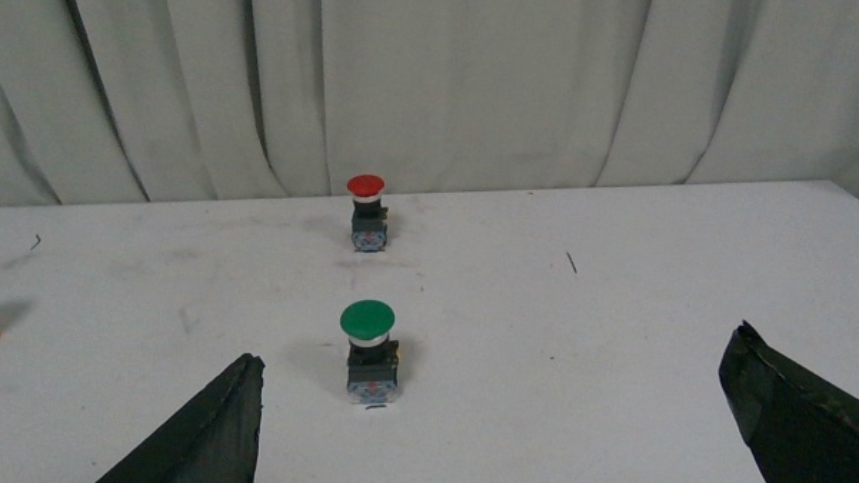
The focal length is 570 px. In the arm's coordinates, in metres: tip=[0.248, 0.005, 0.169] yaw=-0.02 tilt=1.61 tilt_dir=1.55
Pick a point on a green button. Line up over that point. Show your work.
Green button: at (365, 320)
Spot straight below the gripper: below the picture
Offset right in the picture ≈ -0.055 m
Offset up in the picture ≈ 0.246 m
Picture right, in the arm's axes = (cos(yaw), sin(yaw)) = (cos(-0.02), sin(-0.02)) = (1.000, -0.020)
Picture up, in the arm's axes = (-sin(yaw), cos(yaw)) = (0.020, 1.000)
Move = offset right * picture right + offset up * picture up = -0.055 * (1.000, -0.020) + 0.246 * (0.020, 1.000) = (-0.050, 0.247) m
Goal = tip + move = (0.248, 0.005) + (-0.050, 0.247) = (0.198, 0.252) m
Distance to move = sqrt((-0.050)^2 + 0.247^2) = 0.252 m
Lined up before moving (within 0.02 m)? 0.252 >= 0.02, so no
